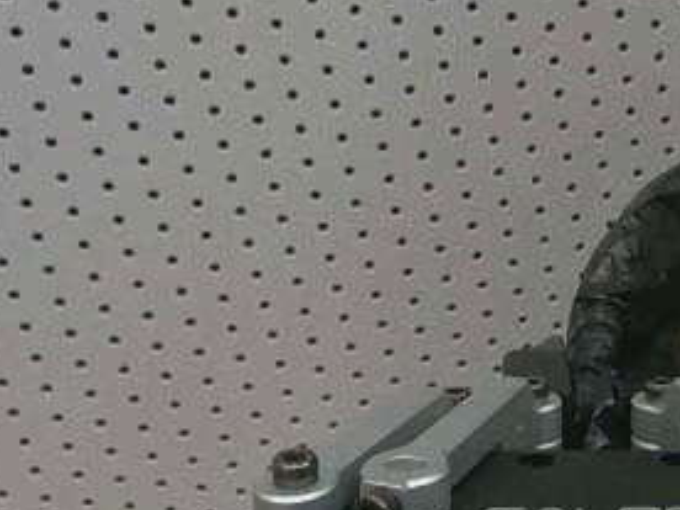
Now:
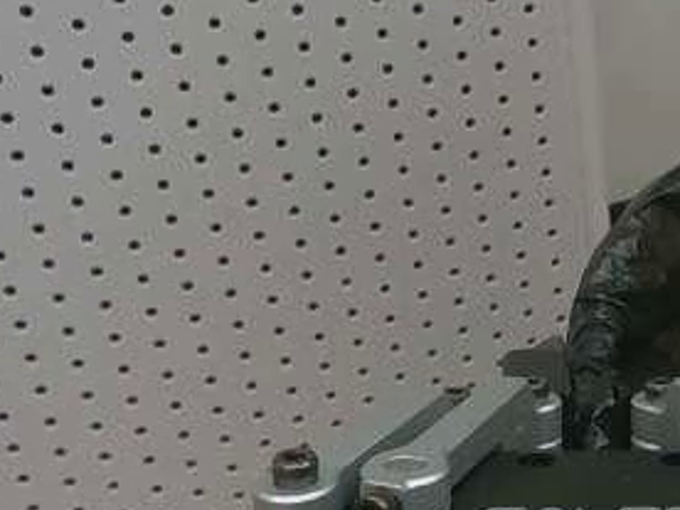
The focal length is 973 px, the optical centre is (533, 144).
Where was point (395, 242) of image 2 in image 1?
[588, 201]
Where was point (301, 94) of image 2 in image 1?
[507, 61]
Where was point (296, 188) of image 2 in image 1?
[500, 149]
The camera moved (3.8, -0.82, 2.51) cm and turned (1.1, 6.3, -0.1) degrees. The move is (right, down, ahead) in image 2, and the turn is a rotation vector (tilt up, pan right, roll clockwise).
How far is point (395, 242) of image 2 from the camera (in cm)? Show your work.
Match in image 1: (588, 201)
Lens distortion: small
With the camera's turn undone = (588, 201) rotated by (-1.1, -6.3, 0.1) degrees = (481, 220)
Shift in x = 481 − 395 = 86 px
Pixels from centre = 481 − 533 = -52 px
Depth = (focal length × move right − pixels from centre × move ahead) / shift = (973 × 3.8 − (-52) × 2.51) / 86 = (3697.4 − (-130.52)) / 86 = 3827.92 / 86 = 44.5 cm
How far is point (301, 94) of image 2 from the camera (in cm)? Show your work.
Match in image 1: (507, 61)
Lens distortion: small
With the camera's turn undone = (507, 61) rotated by (-1.1, -6.3, 0.1) degrees = (399, 79)
Shift in x = 399 − 301 = 98 px
Pixels from centre = 399 − 533 = -134 px
Depth = (focal length × move right − pixels from centre × move ahead) / shift = (973 × 3.8 − (-134) × 2.51) / 98 = (3697.4 − (-336.34)) / 98 = 4033.74 / 98 = 41.2 cm
